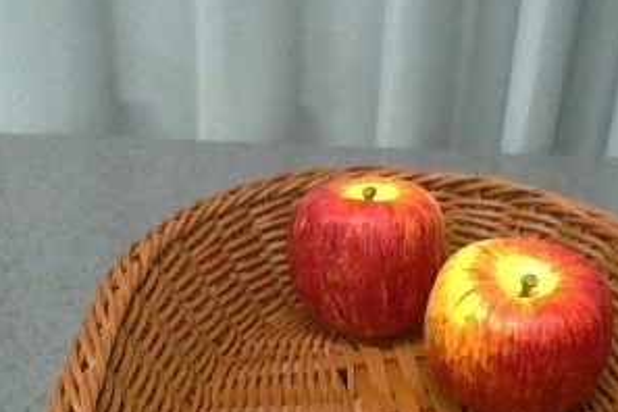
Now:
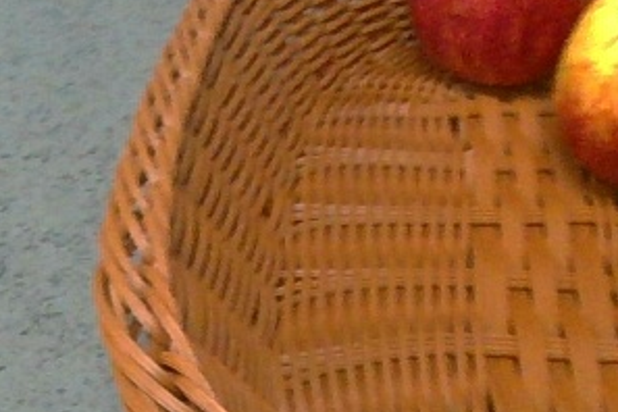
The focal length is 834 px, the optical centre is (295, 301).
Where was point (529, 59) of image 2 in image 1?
[400, 312]
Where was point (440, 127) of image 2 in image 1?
[330, 380]
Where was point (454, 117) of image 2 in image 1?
[342, 369]
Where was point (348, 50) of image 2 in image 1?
[243, 318]
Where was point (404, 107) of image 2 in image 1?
[296, 364]
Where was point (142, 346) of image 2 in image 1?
out of view
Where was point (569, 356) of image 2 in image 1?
out of view
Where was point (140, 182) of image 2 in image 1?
out of view
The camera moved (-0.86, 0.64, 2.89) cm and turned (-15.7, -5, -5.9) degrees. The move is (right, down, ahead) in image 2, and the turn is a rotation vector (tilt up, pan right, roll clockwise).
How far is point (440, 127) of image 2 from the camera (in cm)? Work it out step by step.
In image 1: (330, 380)
Lens distortion: small
Corrected for the turn = (330, 380) rotated by (15.7, 5, 5.9) degrees = (408, 157)
Parallax in x = 408 − 440 = -32 px
Pixels from centre = 408 − 295 = 113 px
Depth = (focal length × move right − pixels from centre × move ahead) / parallax = (834 × (-0.86) − 113 × 2.89) / (-32) = (-717.24 − 326.57) / (-32) = -1043.81 / (-32) = 32.6 cm
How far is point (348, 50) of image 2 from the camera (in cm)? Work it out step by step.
In image 1: (243, 318)
Lens distortion: small
Corrected for the turn = (243, 318) rotated by (15.7, 5, 5.9) degrees = (326, 83)
Parallax in y = 83 − 50 = 33 px
Pixels from centre = 83 − 301 = -218 px
Depth = (focal length × move down − pixels from centre × move ahead) / parallax = (834 × 0.64 − (-218) × 2.89) / 33 = (533.76 − (-630.02)) / 33 = 1163.78 / 33 = 35.3 cm
